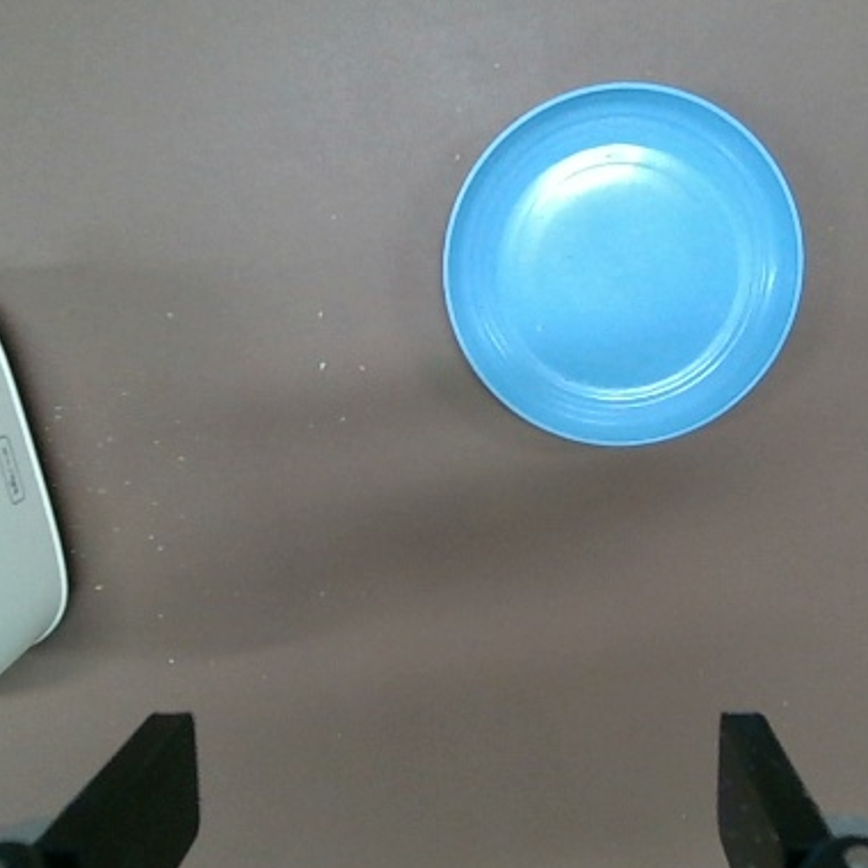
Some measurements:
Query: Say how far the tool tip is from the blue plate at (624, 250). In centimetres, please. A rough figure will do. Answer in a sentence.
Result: The blue plate at (624, 250) lies roughly 37 cm from the fingertips.
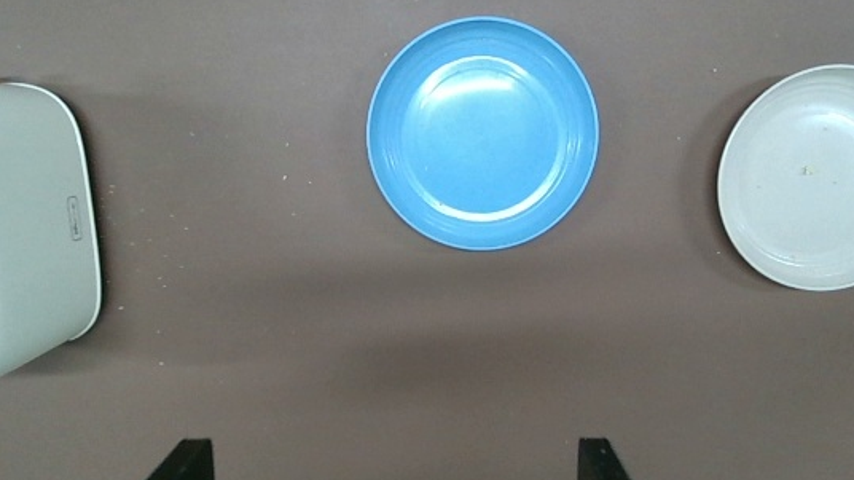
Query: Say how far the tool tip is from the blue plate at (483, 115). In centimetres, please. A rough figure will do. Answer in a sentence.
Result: The blue plate at (483, 115) lies roughly 41 cm from the fingertips.
